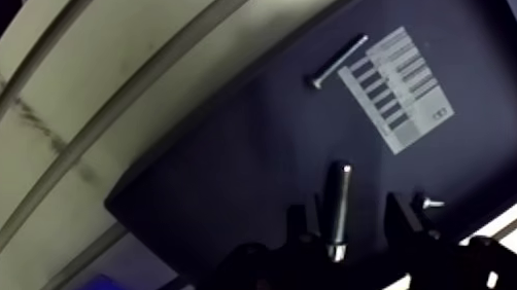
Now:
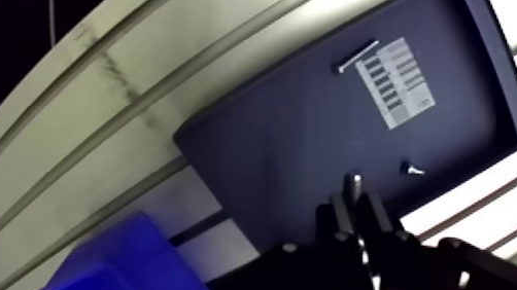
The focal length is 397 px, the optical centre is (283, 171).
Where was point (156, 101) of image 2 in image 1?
[87, 148]
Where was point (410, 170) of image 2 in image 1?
[426, 203]
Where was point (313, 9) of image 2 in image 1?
[270, 1]
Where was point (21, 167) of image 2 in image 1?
out of view
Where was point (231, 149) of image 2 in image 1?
[187, 202]
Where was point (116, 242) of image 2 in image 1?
out of view
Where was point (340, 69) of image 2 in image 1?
[316, 83]
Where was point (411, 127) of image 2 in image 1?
[423, 147]
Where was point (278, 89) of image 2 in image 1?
[235, 120]
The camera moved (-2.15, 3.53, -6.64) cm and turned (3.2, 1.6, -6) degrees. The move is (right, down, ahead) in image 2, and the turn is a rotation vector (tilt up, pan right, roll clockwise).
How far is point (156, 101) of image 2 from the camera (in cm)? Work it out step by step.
In image 1: (87, 148)
Lens distortion: too large to triangulate
Depth ≈ 25.3 cm
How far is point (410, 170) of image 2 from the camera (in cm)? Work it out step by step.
In image 1: (426, 203)
Lens distortion: too large to triangulate
Depth ≈ 25.8 cm
